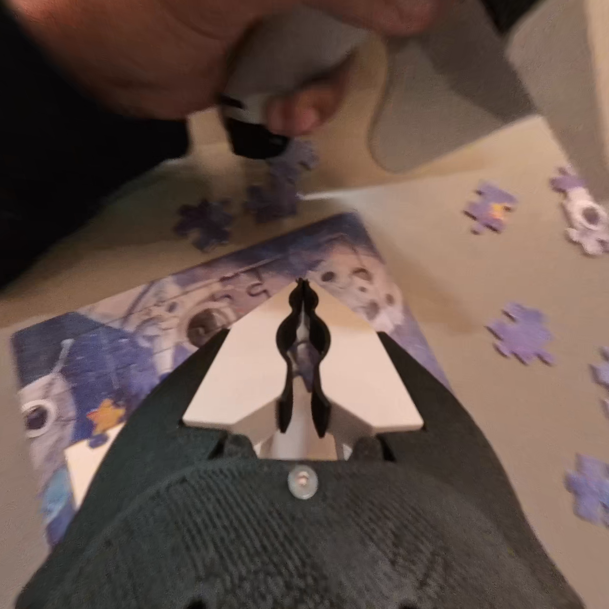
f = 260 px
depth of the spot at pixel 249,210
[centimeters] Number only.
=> 17.0
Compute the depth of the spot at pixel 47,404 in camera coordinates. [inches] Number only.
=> 5.4
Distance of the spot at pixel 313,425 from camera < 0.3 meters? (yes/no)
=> yes
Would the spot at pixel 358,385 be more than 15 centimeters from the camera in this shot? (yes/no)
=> no
